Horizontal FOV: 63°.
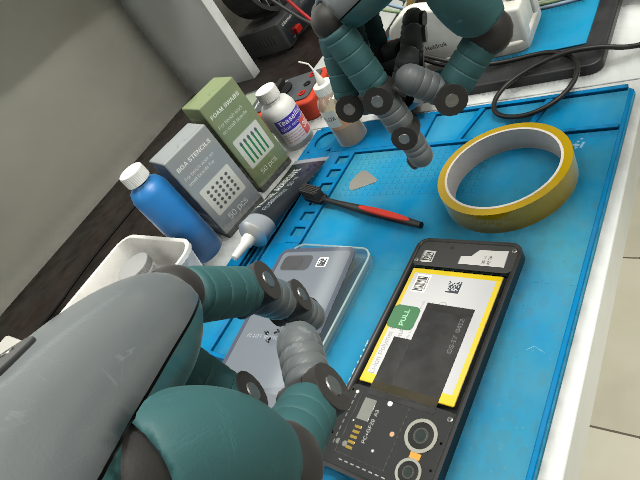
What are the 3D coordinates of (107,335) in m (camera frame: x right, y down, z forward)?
(-0.041, 0.019, 0.102)

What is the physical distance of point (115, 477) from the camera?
0.082m

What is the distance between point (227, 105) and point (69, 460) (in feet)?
1.465

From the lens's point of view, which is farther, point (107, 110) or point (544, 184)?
point (107, 110)

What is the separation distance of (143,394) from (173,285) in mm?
36

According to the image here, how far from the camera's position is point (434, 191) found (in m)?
0.400

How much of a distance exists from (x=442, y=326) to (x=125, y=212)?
0.517m

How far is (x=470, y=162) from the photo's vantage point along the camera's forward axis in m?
0.392

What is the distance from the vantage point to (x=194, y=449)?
0.302 feet

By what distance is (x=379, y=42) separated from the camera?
30.3 centimetres

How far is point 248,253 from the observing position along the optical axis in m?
0.471

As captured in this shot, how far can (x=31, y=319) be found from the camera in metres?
0.618

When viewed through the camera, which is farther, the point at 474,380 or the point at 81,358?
the point at 474,380

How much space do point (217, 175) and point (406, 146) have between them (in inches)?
9.93

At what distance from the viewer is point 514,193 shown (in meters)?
0.357

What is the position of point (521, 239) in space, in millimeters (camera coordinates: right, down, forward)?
(127, 0, 328)

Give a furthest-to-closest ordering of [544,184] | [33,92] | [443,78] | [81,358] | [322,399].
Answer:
[33,92]
[544,184]
[443,78]
[322,399]
[81,358]

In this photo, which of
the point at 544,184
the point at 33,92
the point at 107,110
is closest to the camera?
the point at 544,184

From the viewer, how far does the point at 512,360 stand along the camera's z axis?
0.909 ft

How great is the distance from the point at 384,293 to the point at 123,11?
2.225ft

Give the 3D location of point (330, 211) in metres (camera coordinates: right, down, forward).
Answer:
(0.009, -0.025, 0.452)

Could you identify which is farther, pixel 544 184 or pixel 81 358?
pixel 544 184

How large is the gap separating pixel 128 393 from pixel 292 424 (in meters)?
0.049
